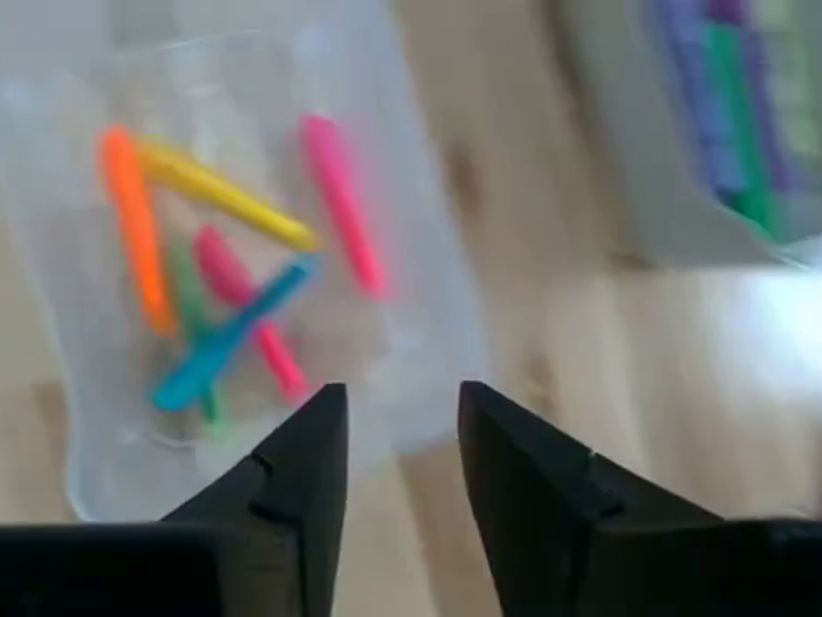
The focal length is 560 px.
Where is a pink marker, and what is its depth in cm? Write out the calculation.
Location: (324, 144)
Edges: (314, 115), (375, 297)
Span in pixels = sqrt((375 - 314)^2 + (297 - 115)^2) = 192 px
Real span: about 9.0 cm
Depth = focal length * real span / span in pixels = 560 * 9.0 / 192 = 26.2 cm
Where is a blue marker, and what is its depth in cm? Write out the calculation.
Location: (184, 384)
Edges: (160, 408), (313, 254)
Span in pixels = sqrt((313 - 160)^2 + (408 - 254)^2) = 217 px
Real span: about 9.5 cm
Depth = focal length * real span / span in pixels = 560 * 9.5 / 217 = 24.5 cm
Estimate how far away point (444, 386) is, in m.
0.272
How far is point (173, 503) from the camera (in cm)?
24.3
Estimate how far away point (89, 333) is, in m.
0.239
